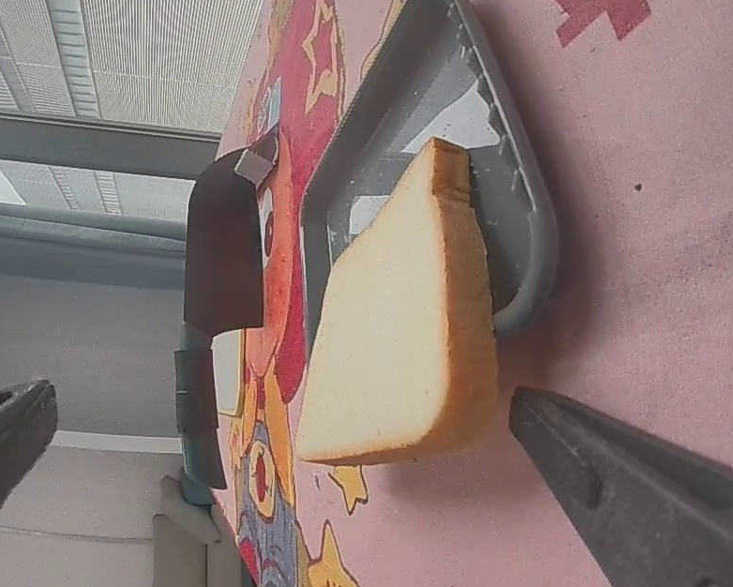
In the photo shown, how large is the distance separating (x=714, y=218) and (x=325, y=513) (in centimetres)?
21.6

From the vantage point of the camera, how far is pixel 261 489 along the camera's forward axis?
37.2cm

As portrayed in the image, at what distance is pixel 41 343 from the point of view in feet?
11.501

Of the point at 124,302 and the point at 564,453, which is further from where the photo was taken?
the point at 124,302

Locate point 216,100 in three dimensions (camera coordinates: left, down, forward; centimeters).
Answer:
(43.9, -56.0, 130.6)

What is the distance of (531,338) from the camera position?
113mm

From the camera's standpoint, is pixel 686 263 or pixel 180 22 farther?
pixel 180 22

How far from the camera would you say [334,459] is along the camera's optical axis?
14.2 centimetres

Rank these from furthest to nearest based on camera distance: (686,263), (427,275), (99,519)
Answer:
(99,519) > (427,275) > (686,263)

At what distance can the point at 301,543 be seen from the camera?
0.272m

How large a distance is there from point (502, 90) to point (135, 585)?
4910 mm

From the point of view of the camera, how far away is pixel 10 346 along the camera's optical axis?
340.0 centimetres

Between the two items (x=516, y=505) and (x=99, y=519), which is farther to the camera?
(x=99, y=519)

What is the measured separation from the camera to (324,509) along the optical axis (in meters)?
0.239

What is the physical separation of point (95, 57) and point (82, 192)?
4.718 feet

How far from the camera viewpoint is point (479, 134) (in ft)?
0.413

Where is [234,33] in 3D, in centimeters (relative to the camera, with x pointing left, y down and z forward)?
(30.2, -60.0, 99.0)

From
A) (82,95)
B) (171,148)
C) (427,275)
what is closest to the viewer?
(427,275)

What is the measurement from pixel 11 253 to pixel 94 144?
5.158 ft

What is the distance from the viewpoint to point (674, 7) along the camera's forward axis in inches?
2.77

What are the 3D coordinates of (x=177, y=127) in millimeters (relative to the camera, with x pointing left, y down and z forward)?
(628, -536, 1468)

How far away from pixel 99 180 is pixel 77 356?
2143 millimetres

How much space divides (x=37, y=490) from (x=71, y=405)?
0.842 m
